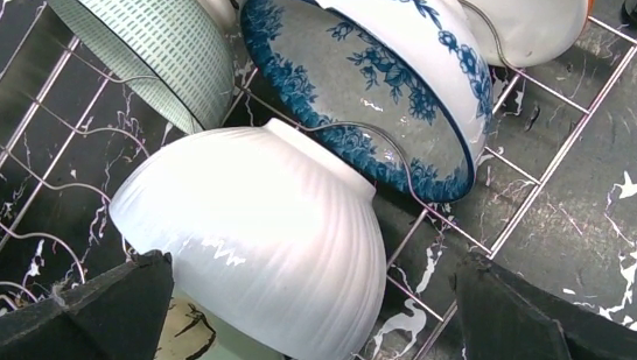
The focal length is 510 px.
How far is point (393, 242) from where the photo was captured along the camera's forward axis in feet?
0.947

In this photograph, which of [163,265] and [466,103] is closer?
[163,265]

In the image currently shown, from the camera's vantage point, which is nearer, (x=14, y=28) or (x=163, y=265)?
(x=163, y=265)

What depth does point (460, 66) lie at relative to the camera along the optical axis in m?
0.166

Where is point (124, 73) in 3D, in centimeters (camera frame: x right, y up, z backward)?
(-11.7, 6.4, -31.4)

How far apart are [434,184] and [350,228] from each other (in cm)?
6.9

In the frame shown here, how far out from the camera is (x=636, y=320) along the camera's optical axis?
0.796 ft

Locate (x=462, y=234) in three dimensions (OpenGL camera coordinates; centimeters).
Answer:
(8.0, -3.0, -27.6)

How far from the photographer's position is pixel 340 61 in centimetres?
25.9

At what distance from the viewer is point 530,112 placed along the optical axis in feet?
0.914

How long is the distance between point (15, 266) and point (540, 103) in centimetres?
36.9

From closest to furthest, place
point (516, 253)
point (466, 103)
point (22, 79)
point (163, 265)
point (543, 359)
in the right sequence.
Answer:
point (543, 359) → point (163, 265) → point (466, 103) → point (516, 253) → point (22, 79)

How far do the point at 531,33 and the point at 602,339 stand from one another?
6.75 inches

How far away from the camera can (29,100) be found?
1.289ft

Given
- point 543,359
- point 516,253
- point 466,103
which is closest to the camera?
point 543,359

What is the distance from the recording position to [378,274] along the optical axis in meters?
0.188

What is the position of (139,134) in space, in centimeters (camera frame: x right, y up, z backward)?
(-12.3, 3.1, -35.6)

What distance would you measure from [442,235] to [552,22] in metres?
0.126

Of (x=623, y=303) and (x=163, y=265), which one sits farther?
(x=623, y=303)

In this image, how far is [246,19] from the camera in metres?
0.218

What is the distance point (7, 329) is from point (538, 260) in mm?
244

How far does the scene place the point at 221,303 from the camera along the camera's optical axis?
0.156 m

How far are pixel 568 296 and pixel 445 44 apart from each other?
16.5 cm
